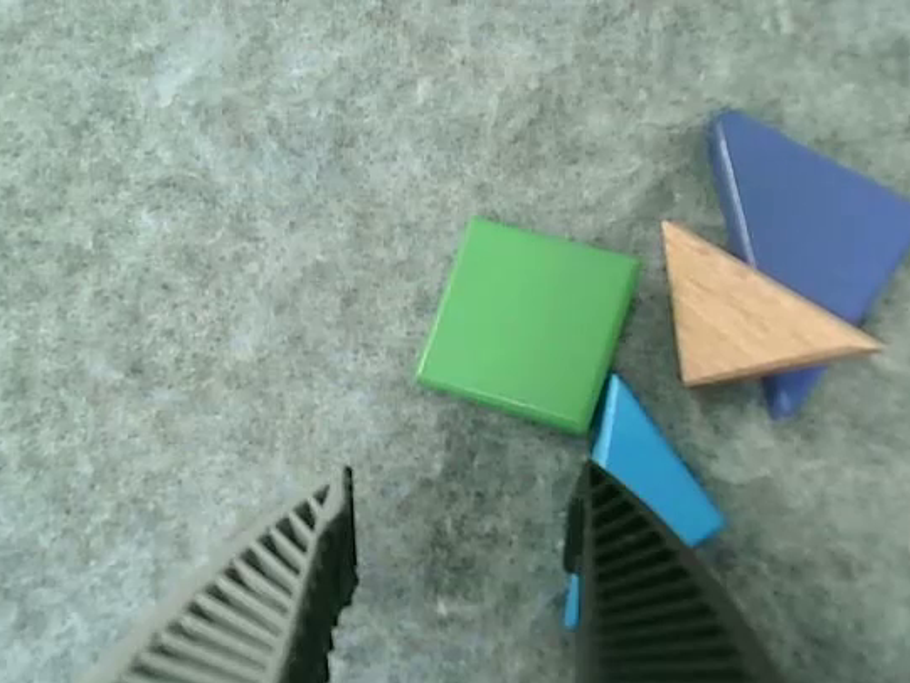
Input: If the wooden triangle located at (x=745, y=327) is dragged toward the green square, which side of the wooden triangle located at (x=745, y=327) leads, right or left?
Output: left
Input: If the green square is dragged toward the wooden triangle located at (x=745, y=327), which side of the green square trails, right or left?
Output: left
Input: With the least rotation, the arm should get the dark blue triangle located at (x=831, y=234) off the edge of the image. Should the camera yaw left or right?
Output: left
